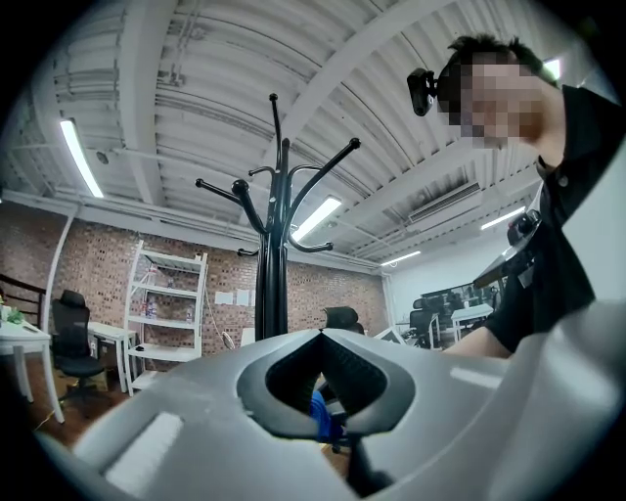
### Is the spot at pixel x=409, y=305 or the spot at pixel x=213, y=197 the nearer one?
spot at pixel x=213, y=197

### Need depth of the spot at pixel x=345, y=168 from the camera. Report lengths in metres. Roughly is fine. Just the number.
1.8

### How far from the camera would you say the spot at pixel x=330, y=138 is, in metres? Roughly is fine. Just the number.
1.4

